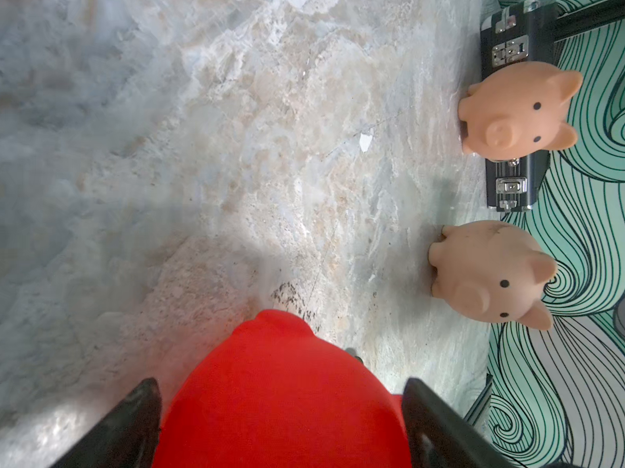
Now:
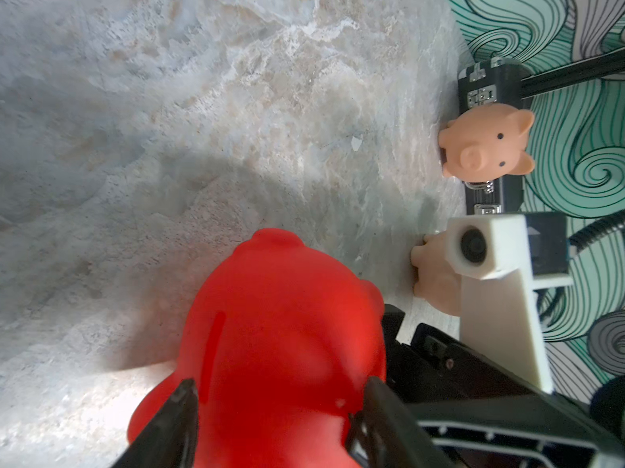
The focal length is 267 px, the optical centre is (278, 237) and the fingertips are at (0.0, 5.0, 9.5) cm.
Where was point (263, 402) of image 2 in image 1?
out of view
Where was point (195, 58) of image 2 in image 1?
[134, 78]
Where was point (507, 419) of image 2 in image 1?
out of view
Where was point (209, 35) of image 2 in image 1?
[153, 38]
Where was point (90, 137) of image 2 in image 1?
out of view
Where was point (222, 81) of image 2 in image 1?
[179, 103]
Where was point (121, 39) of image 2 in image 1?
[4, 74]
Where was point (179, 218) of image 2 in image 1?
[139, 308]
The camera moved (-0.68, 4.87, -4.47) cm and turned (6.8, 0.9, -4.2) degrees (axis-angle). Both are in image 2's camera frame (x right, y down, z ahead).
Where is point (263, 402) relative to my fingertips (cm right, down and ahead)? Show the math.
In image 1: out of view, so can't triangulate
Depth by eye: about 9.2 cm
Right of the camera: about -0.5 cm
Down from the camera: about 5.3 cm
From the fingertips = (right, down, depth) - fingertips = (-0.5, 5.3, 9.2) - (0.0, 5.0, 9.5) = (-0.5, 0.3, -0.3) cm
Would closing now pinch that exact spot? yes
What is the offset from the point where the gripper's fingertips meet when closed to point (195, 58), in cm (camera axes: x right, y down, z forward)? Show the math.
In image 1: (134, 78)
Lens distortion: small, but non-square pixels can throw off triangulation
Depth by eye: about 16.1 cm
Right of the camera: about -5.0 cm
Down from the camera: about -10.1 cm
From the fingertips = (right, down, depth) - fingertips = (-5.0, -10.1, 16.1) - (0.0, 5.0, 9.5) = (-5.0, -15.1, 6.6) cm
Would closing now pinch that exact spot? no
